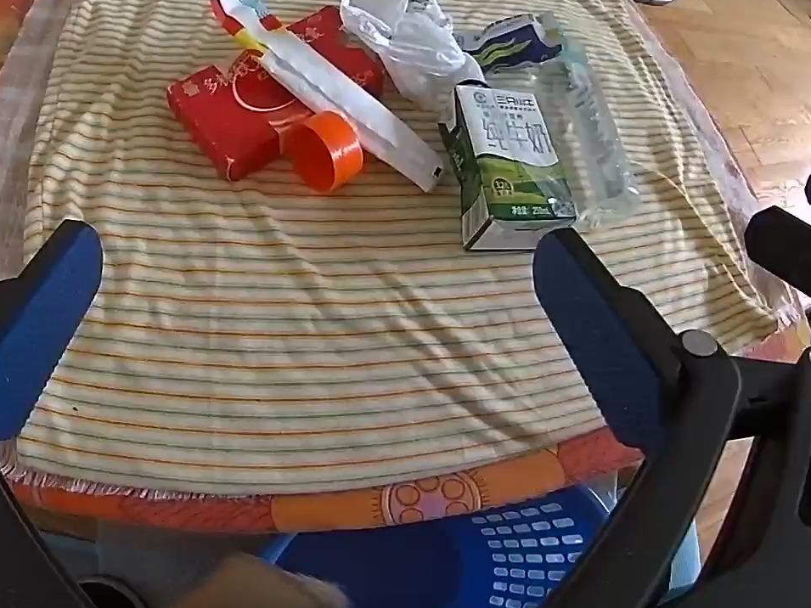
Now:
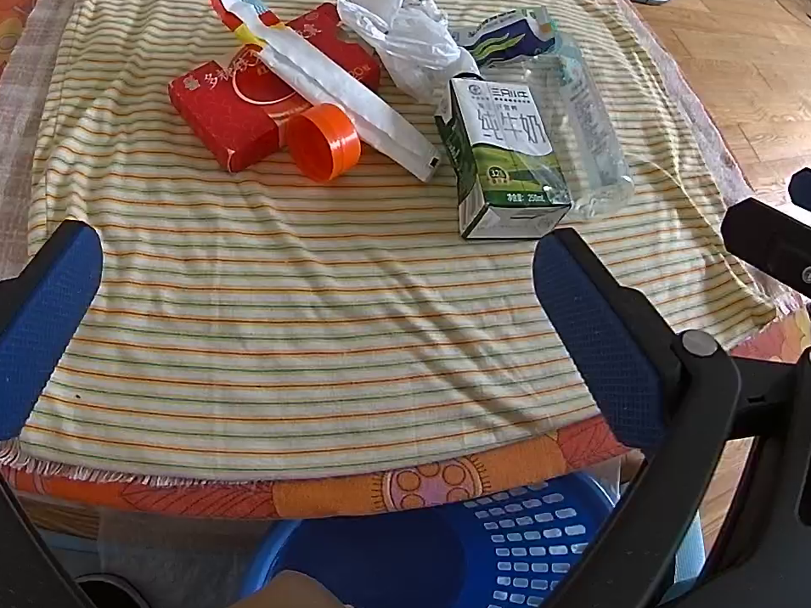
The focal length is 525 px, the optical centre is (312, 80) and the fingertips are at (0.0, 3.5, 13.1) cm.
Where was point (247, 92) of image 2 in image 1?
[247, 98]
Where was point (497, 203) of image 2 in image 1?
[501, 216]
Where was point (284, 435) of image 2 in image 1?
[283, 449]
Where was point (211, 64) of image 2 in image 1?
[210, 69]
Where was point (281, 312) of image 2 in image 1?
[281, 325]
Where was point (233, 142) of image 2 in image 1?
[232, 149]
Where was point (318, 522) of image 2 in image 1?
[316, 535]
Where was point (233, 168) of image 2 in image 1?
[232, 176]
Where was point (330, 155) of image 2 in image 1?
[331, 164]
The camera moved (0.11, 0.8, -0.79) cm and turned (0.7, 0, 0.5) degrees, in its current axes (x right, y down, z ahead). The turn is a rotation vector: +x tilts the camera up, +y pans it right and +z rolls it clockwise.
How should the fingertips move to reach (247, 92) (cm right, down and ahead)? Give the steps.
Match in image 1: (247, 98)
Lens distortion: small
Corrected for the turn = (247, 98) rotated by (-0.7, 0, -0.5) degrees = (247, 105)
Shift in y = 105 - 92 = 13 px
Pixels from centre = 105 - 80 = 25 px
Depth = (focal length * move down - pixels from centre * move ahead) / shift = (525 * 0.8 - 25 * (-0.79)) / 13 = (420 - (-19.75)) / 13 = 439.75 / 13 = 33.8 cm
Right of the camera = (x - centre x) * depth / focal length = (247 - 312) * 33.8 / 525 = -4.2 cm
Down from the camera = (y - centre y) * depth / focal length = (92 - 80) * 33.8 / 525 = 0.8 cm
From the fingertips = (right, down, depth) - fingertips = (-4.2, 0.8, 33.8) - (0.0, 3.5, 13.1) = (-4.2, -2.7, 20.7) cm
Between the fingers? no
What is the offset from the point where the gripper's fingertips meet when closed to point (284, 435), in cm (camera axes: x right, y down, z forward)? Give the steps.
Match in image 1: (283, 449)
Lens distortion: too large to triangulate
Estimated depth ~ 21.9 cm
Right of the camera ~ -1.4 cm
Down from the camera ~ 17.8 cm
From the fingertips = (right, down, depth) - fingertips = (-1.4, 17.8, 21.9) - (0.0, 3.5, 13.1) = (-1.4, 14.3, 8.8) cm
Between the fingers? no
